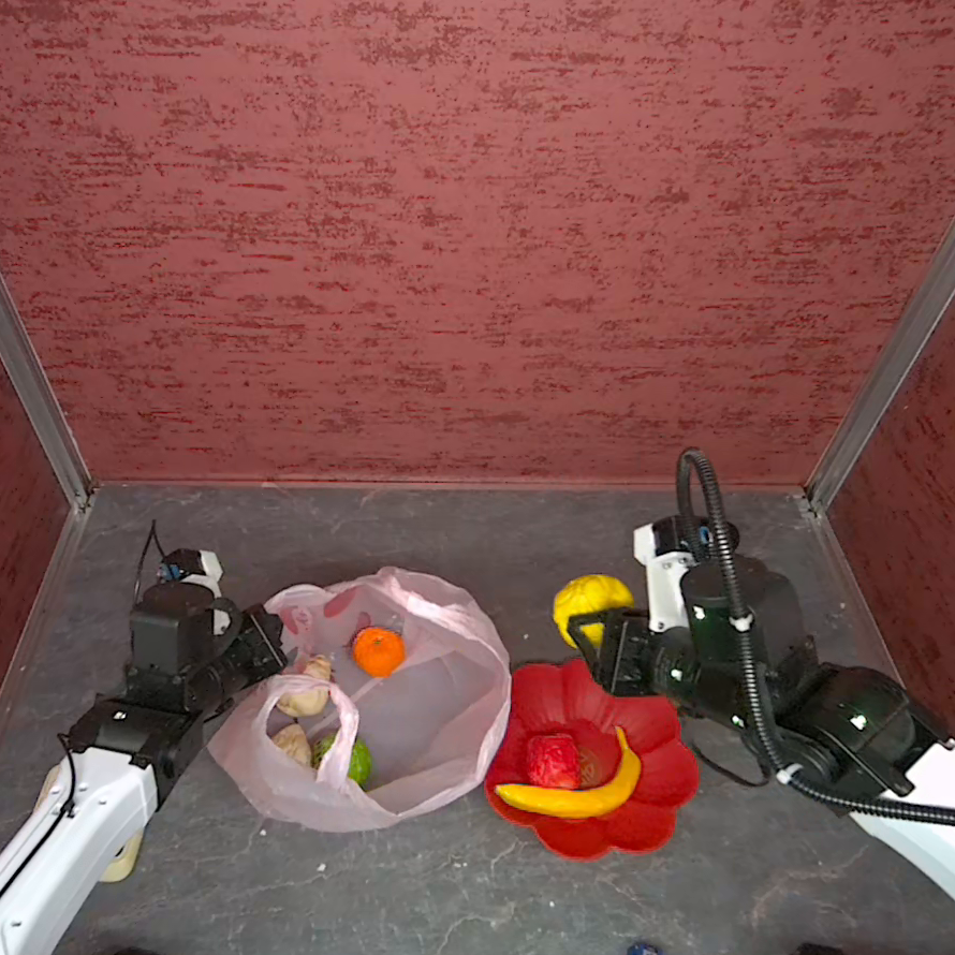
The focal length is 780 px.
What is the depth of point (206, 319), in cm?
103.6
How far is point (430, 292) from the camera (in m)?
1.00
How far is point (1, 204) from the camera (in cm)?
92.3
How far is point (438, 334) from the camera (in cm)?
104.7
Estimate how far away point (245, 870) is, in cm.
86.4
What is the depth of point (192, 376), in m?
1.11
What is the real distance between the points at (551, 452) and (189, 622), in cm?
74.8
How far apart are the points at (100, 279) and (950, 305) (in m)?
1.08
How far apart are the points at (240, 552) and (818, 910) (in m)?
0.86
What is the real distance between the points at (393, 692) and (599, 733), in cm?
26.6
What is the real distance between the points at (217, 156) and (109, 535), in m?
0.57
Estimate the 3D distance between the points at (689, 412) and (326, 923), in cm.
85.6
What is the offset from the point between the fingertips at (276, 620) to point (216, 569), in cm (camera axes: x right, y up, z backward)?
-4.6, 5.6, 7.3
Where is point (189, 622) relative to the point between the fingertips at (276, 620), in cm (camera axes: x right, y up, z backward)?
-3.1, 1.5, 21.5
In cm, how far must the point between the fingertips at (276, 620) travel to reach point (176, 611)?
22.7
